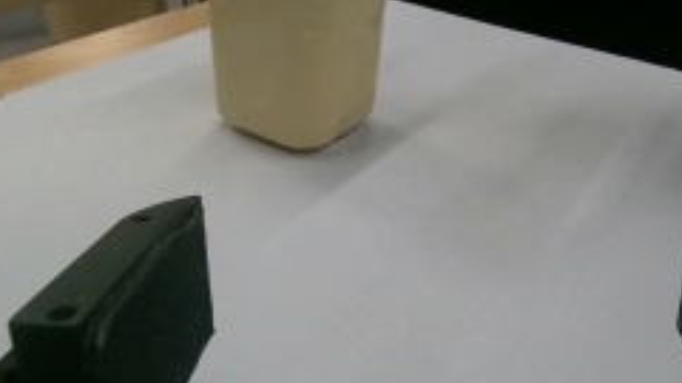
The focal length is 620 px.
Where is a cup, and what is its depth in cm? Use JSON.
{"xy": [294, 12], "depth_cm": 32.3}
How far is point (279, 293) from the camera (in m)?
0.274
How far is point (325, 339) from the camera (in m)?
0.255
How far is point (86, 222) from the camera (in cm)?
30.2
